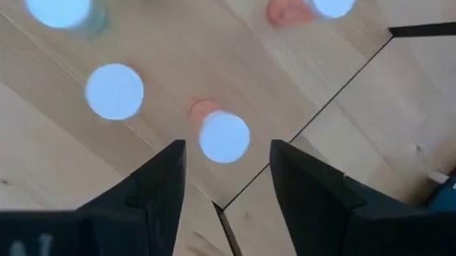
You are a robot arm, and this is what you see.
Please report the distance between the fingertips and the pink bottle.
Looks like 3.4 centimeters.
